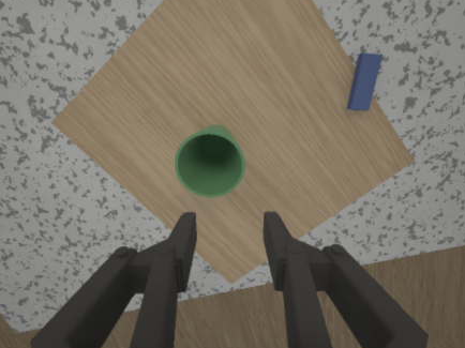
### distance from fingertips to the block? A rough figure will do. Tell me briefly.
About 26 centimeters straight-line.

### You're looking through the wrist camera. How would you move to aim straight at the point at (x=310, y=240)? A rough figure will do. Answer in a sentence.
That's 13 centimeters right and 17 centimeters down.

### What is the lateral distance, with direction, from the gripper tips to the point at (x=57, y=164)? A rough figure will do. Tell me briefly.
Probably 24 centimeters left.

